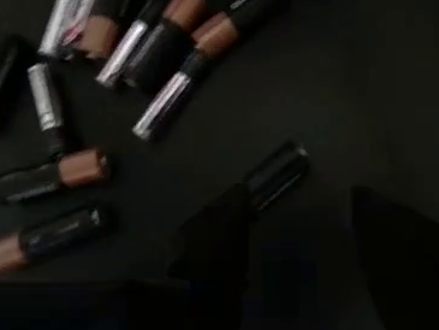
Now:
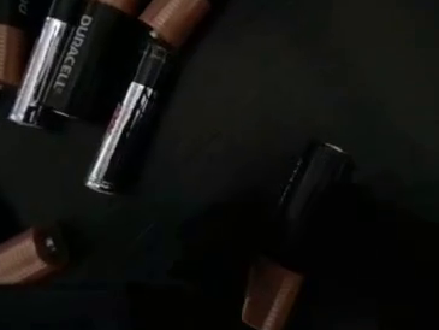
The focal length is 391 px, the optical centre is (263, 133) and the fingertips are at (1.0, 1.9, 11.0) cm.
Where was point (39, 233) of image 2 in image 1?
[99, 151]
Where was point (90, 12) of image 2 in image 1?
[163, 24]
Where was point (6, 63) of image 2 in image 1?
[104, 44]
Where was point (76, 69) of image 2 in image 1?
[146, 56]
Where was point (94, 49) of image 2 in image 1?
[159, 48]
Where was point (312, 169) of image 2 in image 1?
[278, 161]
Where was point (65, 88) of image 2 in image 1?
[135, 67]
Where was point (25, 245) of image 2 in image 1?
[89, 157]
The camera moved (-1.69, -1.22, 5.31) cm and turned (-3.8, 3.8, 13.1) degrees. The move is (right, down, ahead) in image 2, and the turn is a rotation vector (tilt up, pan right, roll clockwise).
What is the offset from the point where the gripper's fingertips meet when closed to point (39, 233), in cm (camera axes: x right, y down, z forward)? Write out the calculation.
Match in image 1: (99, 151)
Lens distortion: small
With the camera's turn undone = (99, 151) rotated by (3.8, -3.8, -13.1) degrees = (74, 166)
Disparity in y = 166 - 233 = -67 px
Pixels from centre = 166 - 133 = 33 px
Depth = (focal length × move down - pixels from centre × move ahead) / disparity = (391 × (-1.22) - 33 × 5.31) / (-67) = (-477.02 - 175.23) / (-67) = -652.25 / (-67) = 9.7 cm
Right of the camera = (x - centre x) × depth / focal length = (39 - 263) × 9.7 / 391 = -5.6 cm
Down from the camera = (y - centre y) × depth / focal length = (233 - 133) × 9.7 / 391 = 2.5 cm
Offset = (right, down, depth) - fingertips = (-5.6, 2.5, 9.7) - (1.0, 1.9, 11.0) = (-6.6, 0.6, -1.3) cm
Would the fingertips close on that exact spot? no
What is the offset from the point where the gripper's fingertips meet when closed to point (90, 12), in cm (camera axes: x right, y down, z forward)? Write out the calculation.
Match in image 1: (163, 24)
Lens distortion: small
With the camera's turn undone = (163, 24) rotated by (3.8, -3.8, -13.1) degrees = (107, 23)
Disparity in x = 107 - 90 = 17 px
Pixels from centre = 107 - 263 = -156 px
Depth = (focal length × move right - pixels from centre × move ahead) / disparity = (391 × (-1.69) - (-156) × 5.31) / 17 = (-660.79 - (-828.36)) / 17 = 167.57 / 17 = 9.9 cm
Right of the camera = (x - centre x) × depth / focal length = (90 - 263) × 9.9 / 391 = -4.4 cm
Down from the camera = (y - centre y) × depth / focal length = (12 - 133) × 9.9 / 391 = -3.1 cm
Offset = (right, down, depth) - fingertips = (-4.4, -3.1, 9.9) - (1.0, 1.9, 11.0) = (-5.4, -5.0, -1.1) cm
Would the fingertips close on that exact spot? no
